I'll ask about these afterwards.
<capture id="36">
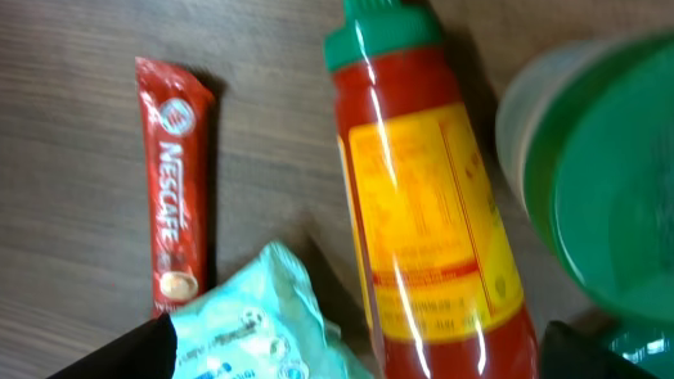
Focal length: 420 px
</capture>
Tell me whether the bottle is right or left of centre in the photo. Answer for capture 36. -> right
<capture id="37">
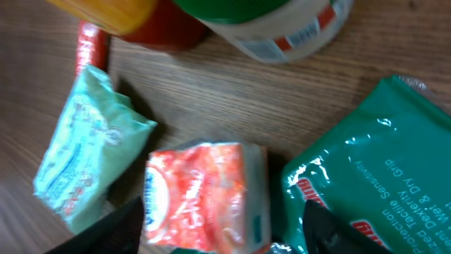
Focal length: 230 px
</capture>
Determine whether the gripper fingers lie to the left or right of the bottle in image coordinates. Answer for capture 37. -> right
